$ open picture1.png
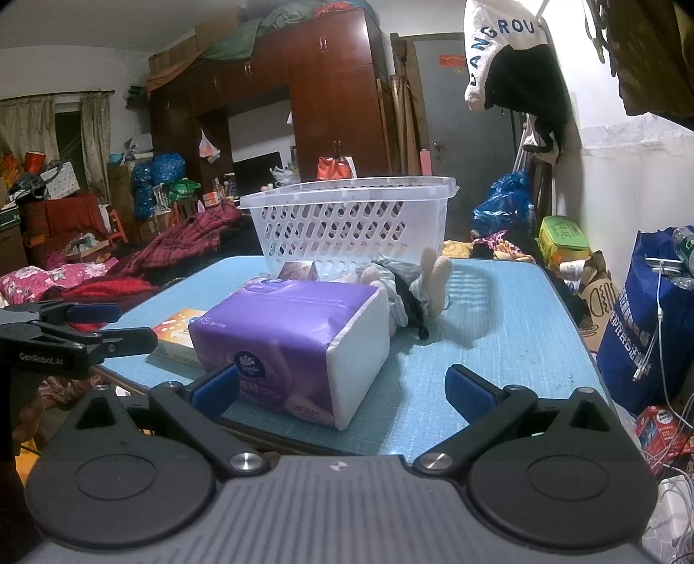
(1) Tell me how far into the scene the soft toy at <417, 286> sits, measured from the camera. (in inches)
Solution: 11.5
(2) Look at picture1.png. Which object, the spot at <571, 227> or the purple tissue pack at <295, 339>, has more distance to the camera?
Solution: spot at <571, 227>
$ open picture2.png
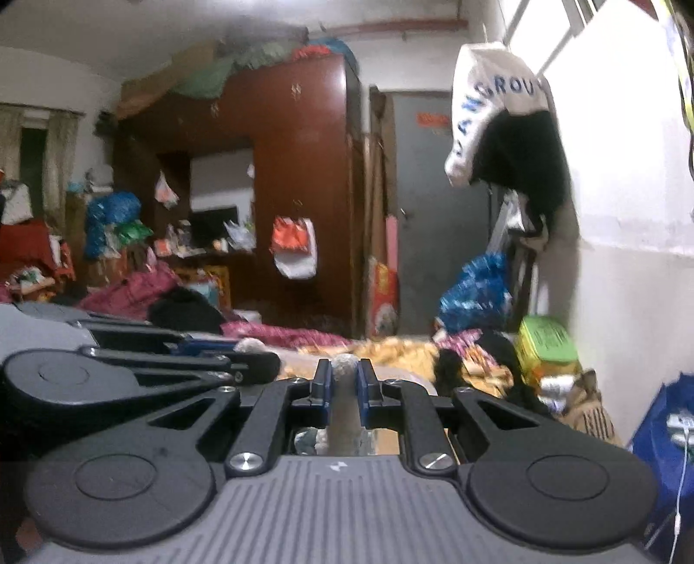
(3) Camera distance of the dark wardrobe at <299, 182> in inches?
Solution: 90.1
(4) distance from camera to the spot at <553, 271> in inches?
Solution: 42.5
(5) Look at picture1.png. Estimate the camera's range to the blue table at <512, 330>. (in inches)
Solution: 11.4
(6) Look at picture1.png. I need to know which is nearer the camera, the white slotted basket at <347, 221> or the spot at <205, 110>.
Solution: white slotted basket at <347, 221>
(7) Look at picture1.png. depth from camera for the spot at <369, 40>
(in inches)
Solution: 78.3
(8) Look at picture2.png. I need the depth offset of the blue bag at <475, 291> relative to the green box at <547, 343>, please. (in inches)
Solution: 19.6
